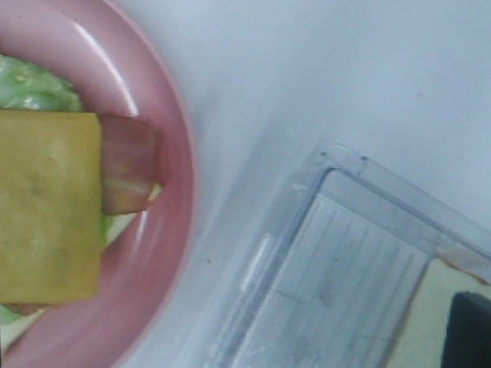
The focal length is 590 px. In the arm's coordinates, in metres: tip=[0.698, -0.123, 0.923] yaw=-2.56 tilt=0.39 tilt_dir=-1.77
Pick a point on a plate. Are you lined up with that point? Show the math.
Plate: at (30, 8)
Going straight down, the gripper lands at: (125, 218)
Error right in the picture ≈ -0.037 m
Error up in the picture ≈ 0.093 m
Picture right, in the arm's axes = (cos(yaw), sin(yaw)) = (cos(-2.56), sin(-2.56)) = (-0.836, -0.549)
Picture up, in the arm's axes = (-sin(yaw), cos(yaw)) = (0.549, -0.836)
Move = error right * picture right + error up * picture up = -0.037 * (-0.836, -0.549) + 0.093 * (0.549, -0.836) = (0.082, -0.057) m
Goal = tip + move = (0.698, -0.123) + (0.082, -0.057) = (0.780, -0.180) m
Length of the move = sqrt(0.082^2 + (-0.057)^2) = 0.100 m
Lined up (within 0.02 m)? 0.100 >= 0.02, so no
